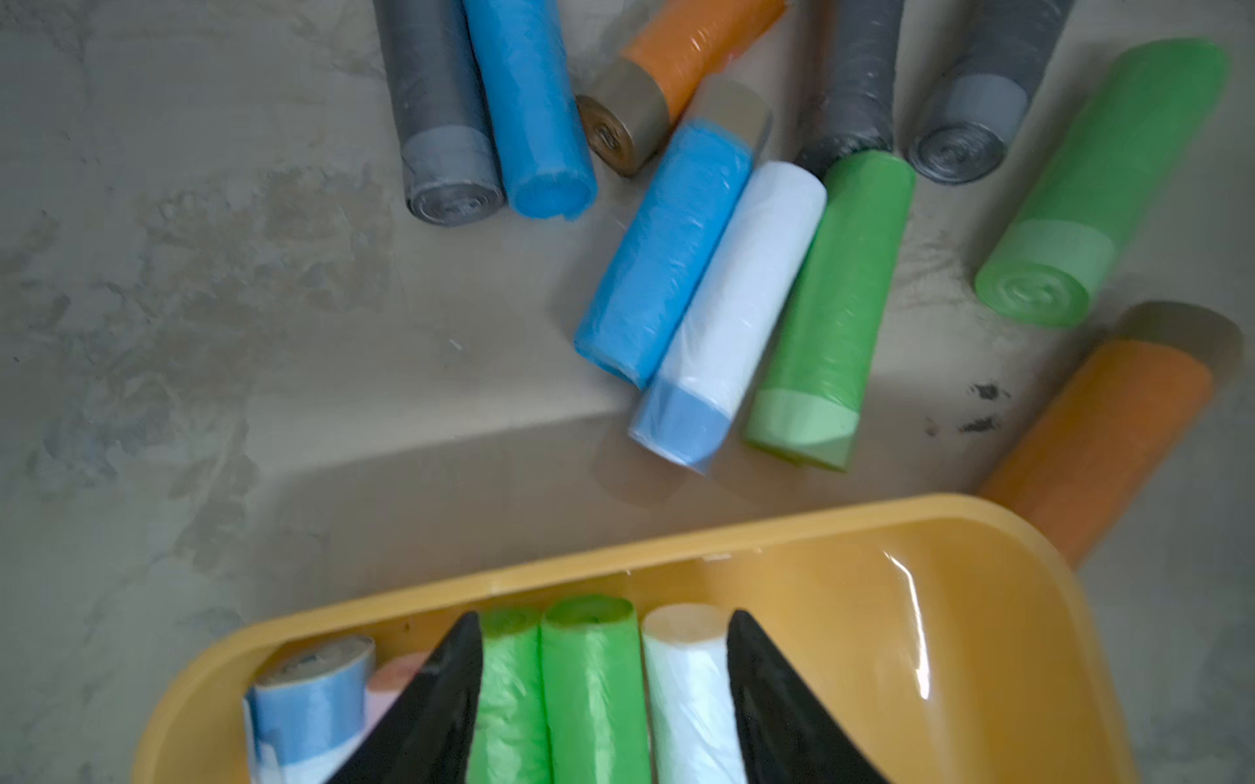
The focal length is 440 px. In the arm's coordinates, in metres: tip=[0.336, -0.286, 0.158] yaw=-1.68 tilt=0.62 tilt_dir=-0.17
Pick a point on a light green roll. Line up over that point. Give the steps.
Light green roll: pixel (1099, 184)
Going straight down, the gripper lands at: (599, 556)
Error right in the image ≈ 0.248 m
Error up in the image ≈ 0.156 m
Image right, in the arm's axes = (cos(yaw), sin(yaw)) = (cos(-1.68), sin(-1.68)) = (-0.109, -0.994)
Image up, in the arm's axes = (-sin(yaw), cos(yaw)) = (0.994, -0.109)
Move = error right × image right + error up × image up = 0.248 × (-0.109, -0.994) + 0.156 × (0.994, -0.109) = (0.128, -0.264) m
Goal = tip + move = (0.336, -0.286) + (0.128, -0.264) = (0.464, -0.550) m
Length of the move = √(0.128² + (-0.264)²) = 0.293 m
Lined up before moving (within 0.02 m)? 0.293 ≥ 0.02, so no
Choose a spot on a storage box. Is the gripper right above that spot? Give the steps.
Storage box: pixel (985, 612)
Going straight down, the gripper lands at: (599, 556)
Error right in the image ≈ 0.179 m
Error up in the image ≈ -0.035 m
Image right, in the arm's axes = (cos(yaw), sin(yaw)) = (cos(-1.68), sin(-1.68)) = (-0.109, -0.994)
Image up, in the arm's axes = (-sin(yaw), cos(yaw)) = (0.994, -0.109)
Move = error right × image right + error up × image up = 0.179 × (-0.109, -0.994) + (-0.035) × (0.994, -0.109) = (-0.054, -0.174) m
Goal = tip + move = (0.336, -0.286) + (-0.054, -0.174) = (0.282, -0.460) m
Length of the move = √((-0.054)² + (-0.174)²) = 0.182 m
Lined up (within 0.02 m)? 0.182 ≥ 0.02, so no
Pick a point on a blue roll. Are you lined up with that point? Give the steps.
Blue roll: pixel (661, 249)
Going straight down, the gripper lands at: (599, 556)
Error right in the image ≈ 0.031 m
Error up in the image ≈ 0.125 m
Image right, in the arm's axes = (cos(yaw), sin(yaw)) = (cos(-1.68), sin(-1.68)) = (-0.109, -0.994)
Image up, in the arm's axes = (-sin(yaw), cos(yaw)) = (0.994, -0.109)
Move = error right × image right + error up × image up = 0.031 × (-0.109, -0.994) + 0.125 × (0.994, -0.109) = (0.121, -0.044) m
Goal = tip + move = (0.336, -0.286) + (0.121, -0.044) = (0.457, -0.330) m
Length of the move = √(0.121² + (-0.044)²) = 0.129 m
Lined up (within 0.02 m)? 0.129 ≥ 0.02, so no
